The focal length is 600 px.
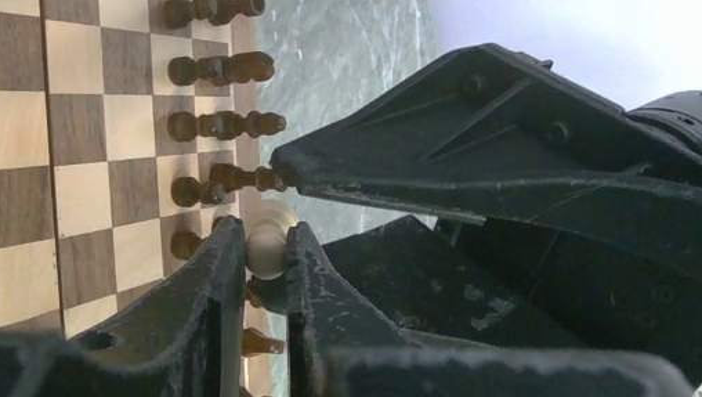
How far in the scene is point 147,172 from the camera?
0.935 ft

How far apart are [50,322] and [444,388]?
0.25 meters

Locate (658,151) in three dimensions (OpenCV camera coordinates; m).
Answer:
(0.075, -0.012, 0.153)

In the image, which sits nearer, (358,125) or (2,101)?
(358,125)

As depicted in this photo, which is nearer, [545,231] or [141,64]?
[545,231]

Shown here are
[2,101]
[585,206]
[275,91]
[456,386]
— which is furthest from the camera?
[275,91]

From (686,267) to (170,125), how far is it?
229 mm

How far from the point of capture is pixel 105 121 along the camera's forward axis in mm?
261

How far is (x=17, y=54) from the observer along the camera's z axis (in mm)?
222

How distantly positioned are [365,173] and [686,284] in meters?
0.09

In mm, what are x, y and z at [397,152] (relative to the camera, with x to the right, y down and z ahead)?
(11, -12, 152)

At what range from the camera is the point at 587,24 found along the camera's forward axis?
666 mm

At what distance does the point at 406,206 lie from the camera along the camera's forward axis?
5.83 inches

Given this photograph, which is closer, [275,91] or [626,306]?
[626,306]

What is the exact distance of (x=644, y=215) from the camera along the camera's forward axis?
0.15 meters

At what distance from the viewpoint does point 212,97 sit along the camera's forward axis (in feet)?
1.07

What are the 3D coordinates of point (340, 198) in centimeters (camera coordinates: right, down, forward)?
(-0.3, 0.0, 14.7)

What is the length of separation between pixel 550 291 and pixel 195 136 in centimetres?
18.6

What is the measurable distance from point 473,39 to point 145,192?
21.35 inches

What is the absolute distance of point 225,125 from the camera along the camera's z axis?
12.75 inches

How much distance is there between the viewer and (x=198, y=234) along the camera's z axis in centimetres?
31.8

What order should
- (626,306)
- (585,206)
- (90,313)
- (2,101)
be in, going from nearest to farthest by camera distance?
(585,206)
(626,306)
(2,101)
(90,313)
